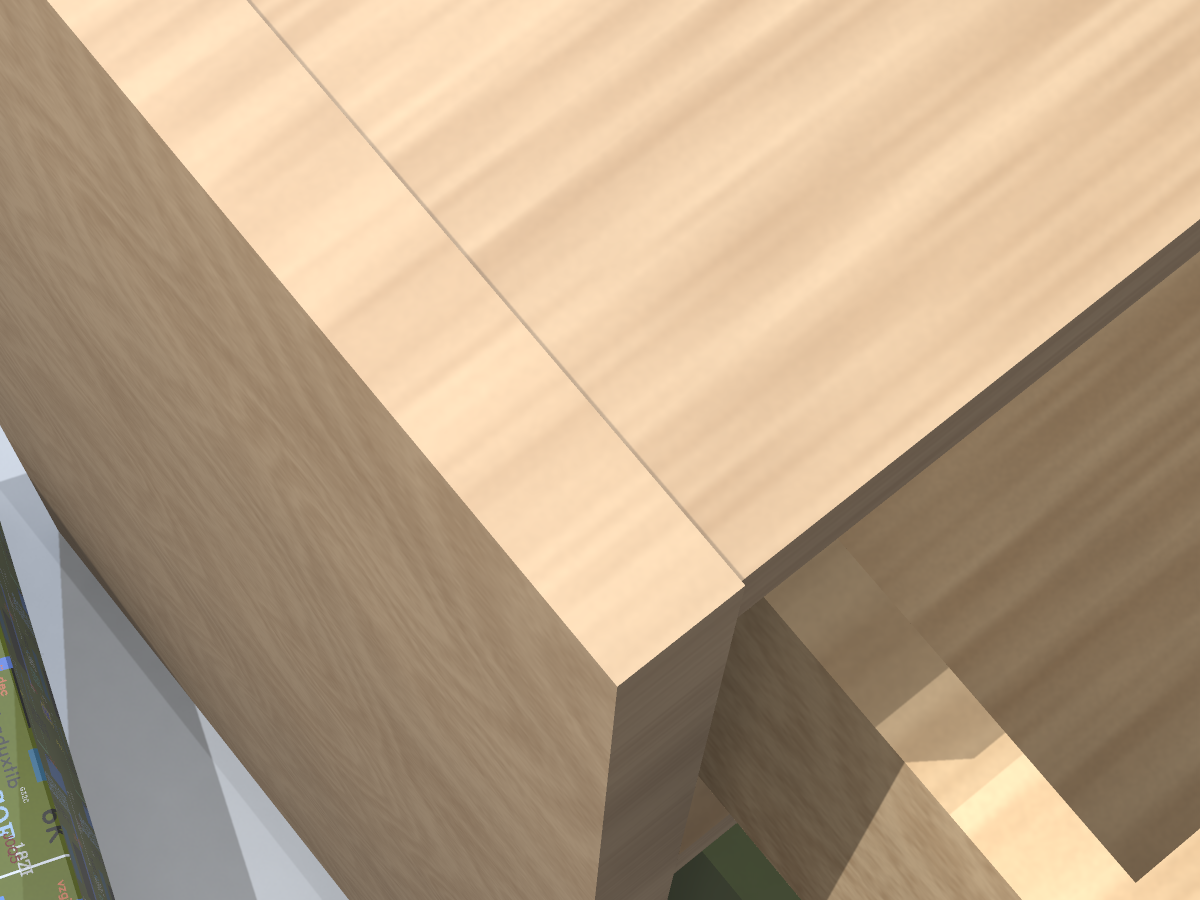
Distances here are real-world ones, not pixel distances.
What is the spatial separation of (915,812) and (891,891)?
1.19 inches

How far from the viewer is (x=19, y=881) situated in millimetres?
594

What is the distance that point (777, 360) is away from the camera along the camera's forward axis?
0.715ft

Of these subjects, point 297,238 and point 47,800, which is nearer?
point 297,238

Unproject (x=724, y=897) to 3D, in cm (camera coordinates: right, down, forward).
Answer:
(1.5, 5.4, 36.1)

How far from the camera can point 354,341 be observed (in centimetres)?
21.7

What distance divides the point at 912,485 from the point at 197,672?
0.968ft

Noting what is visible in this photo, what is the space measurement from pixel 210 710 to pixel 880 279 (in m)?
0.445

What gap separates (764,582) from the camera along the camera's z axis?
22.0 cm

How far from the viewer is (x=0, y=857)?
595 millimetres

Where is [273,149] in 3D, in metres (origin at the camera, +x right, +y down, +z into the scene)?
(-0.024, -0.022, 0.222)

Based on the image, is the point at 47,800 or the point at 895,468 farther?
the point at 47,800

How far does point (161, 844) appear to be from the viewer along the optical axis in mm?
673

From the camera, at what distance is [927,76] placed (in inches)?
8.86

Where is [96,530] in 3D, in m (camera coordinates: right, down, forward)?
(-0.098, 0.016, 0.578)

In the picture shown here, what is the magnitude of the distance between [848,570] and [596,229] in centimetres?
4.2

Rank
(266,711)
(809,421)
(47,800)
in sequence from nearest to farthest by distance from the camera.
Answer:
(809,421), (266,711), (47,800)

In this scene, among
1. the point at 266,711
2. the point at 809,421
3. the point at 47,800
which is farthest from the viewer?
the point at 47,800

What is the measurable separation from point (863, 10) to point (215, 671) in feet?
1.135

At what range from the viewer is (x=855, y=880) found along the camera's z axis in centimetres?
28.9

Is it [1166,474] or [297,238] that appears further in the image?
[1166,474]

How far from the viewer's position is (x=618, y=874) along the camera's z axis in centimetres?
29.5
